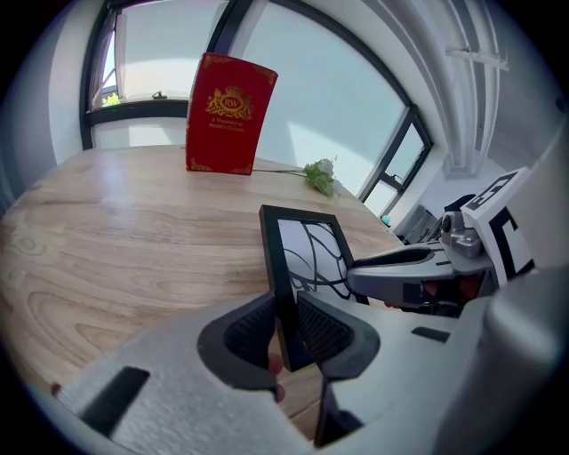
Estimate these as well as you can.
(1) camera to the red book located at (230, 114) distance pls
Report lengths in centimetres. Leave out the unit.
Solution: 23.5
(2) depth from camera for the spot at (188, 307)
Report lengths in centimetres. Leave out the unit.
Solution: 9.8
(3) How far does the camera sit from the spot at (252, 190) (centimetres)? Leave out the unit.
Solution: 29.7
(4) Report the depth value at the spot at (383, 296). Report lengths in centimetres. Leave out the unit.
Solution: 9.1
